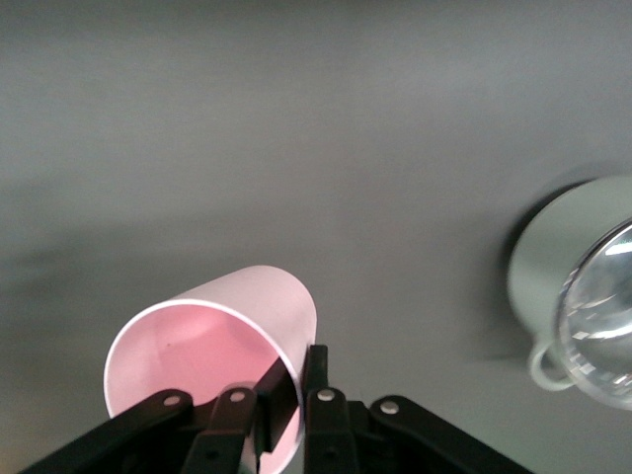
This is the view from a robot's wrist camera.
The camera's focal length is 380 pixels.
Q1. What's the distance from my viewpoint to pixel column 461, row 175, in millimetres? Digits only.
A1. 488

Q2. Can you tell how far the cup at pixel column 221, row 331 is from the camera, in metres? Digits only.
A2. 0.221

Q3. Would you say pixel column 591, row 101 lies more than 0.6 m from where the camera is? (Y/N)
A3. N

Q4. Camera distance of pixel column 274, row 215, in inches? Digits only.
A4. 20.0

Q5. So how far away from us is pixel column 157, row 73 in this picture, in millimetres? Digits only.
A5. 452

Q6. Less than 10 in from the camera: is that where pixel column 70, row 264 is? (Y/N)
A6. N

